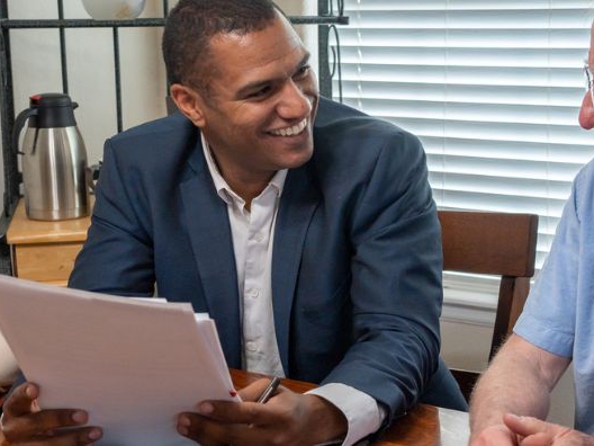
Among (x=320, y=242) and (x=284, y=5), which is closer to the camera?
(x=320, y=242)

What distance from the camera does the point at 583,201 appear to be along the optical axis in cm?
150

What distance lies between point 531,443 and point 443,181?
1660 millimetres

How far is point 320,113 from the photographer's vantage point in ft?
6.19

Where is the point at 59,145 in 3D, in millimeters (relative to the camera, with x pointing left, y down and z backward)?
(576, -187, -2608)

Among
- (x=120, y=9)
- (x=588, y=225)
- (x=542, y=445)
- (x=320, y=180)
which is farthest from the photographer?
(x=120, y=9)

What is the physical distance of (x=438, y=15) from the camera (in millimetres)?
2730

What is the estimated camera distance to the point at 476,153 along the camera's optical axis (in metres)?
2.77

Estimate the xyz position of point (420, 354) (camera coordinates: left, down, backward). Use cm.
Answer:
(-18, 20, -159)

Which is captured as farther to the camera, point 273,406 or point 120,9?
point 120,9

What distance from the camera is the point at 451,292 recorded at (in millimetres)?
2871

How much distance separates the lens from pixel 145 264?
184 cm

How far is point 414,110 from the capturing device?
284cm

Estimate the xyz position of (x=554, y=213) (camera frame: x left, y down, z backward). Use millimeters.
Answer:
(-654, -24, -2714)

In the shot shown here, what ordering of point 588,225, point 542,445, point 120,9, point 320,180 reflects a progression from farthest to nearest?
point 120,9 > point 320,180 > point 588,225 > point 542,445

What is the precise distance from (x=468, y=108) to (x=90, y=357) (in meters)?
1.74

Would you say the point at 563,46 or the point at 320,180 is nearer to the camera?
the point at 320,180

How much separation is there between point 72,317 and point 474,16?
1.78m

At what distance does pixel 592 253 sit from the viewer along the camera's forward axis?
1487mm

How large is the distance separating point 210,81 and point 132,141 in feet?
0.73

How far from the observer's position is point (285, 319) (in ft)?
5.73

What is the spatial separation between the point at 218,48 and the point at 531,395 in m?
0.72

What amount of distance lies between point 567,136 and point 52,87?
1452mm
